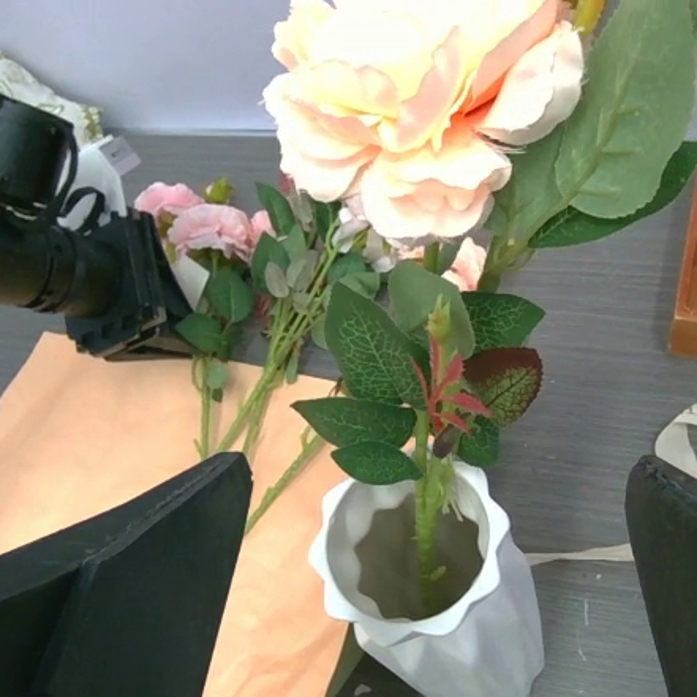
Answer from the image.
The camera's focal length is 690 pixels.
To slide the plain white ribbed ceramic vase toward the centre of the photo, which side of it should I push, right or left? right
If a function returns true when its first argument is nearer the camera, does `check(the peach rose bloom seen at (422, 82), the plain white ribbed ceramic vase)` return true? yes
Starting at the camera, which would the arm touch after the shorter straight move, the peach rose bloom or the plain white ribbed ceramic vase? the peach rose bloom
